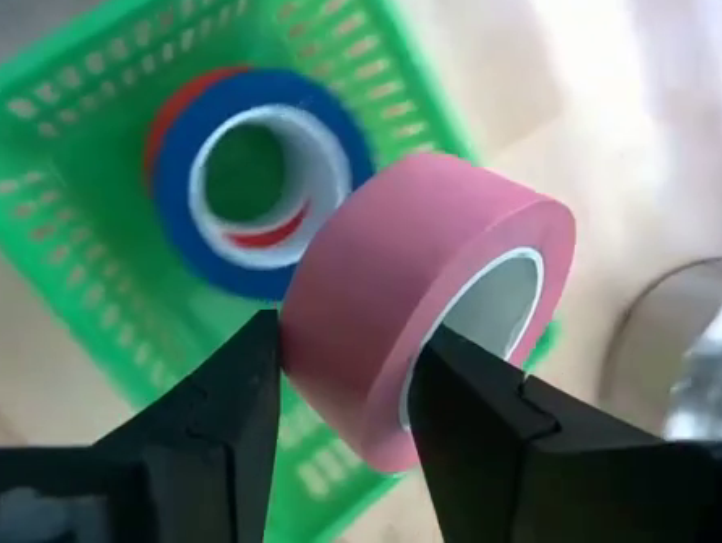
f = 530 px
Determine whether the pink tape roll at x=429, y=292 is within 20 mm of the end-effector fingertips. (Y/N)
N
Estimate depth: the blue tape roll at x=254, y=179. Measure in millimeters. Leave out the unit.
186
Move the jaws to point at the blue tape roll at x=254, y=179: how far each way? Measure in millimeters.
left 27, then up 13
